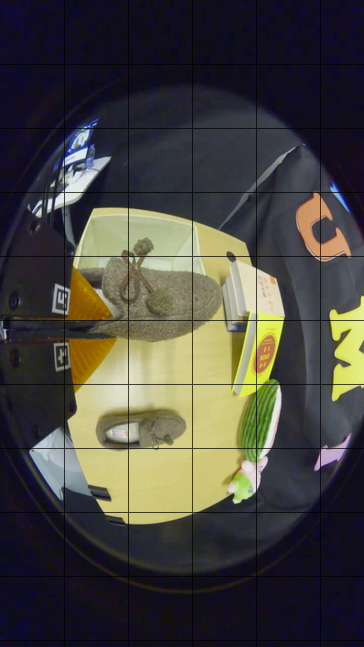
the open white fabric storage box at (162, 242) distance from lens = 38.9 cm.
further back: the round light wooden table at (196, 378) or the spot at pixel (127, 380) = The round light wooden table at (196, 378).
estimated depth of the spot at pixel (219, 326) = 52.4 cm.
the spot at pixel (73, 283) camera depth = 7.7 cm.
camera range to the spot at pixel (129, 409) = 35.1 cm.
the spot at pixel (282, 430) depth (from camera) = 52.0 cm.
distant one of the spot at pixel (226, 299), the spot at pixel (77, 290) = The spot at pixel (226, 299).
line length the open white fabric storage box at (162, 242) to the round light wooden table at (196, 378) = 38.6 cm.
